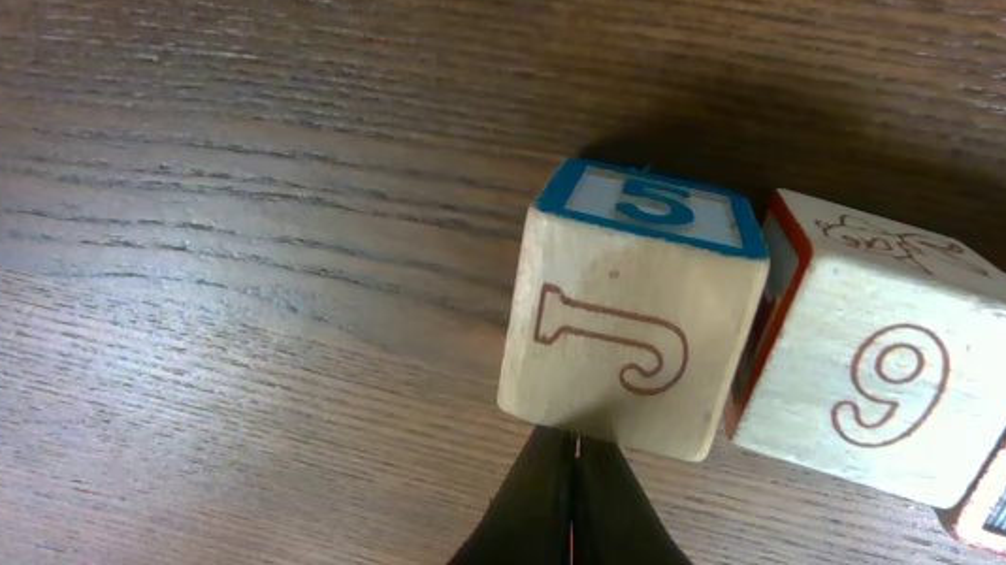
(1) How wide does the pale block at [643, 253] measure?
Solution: Approx. 2.8cm.
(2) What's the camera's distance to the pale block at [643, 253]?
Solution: Approx. 7.3cm.
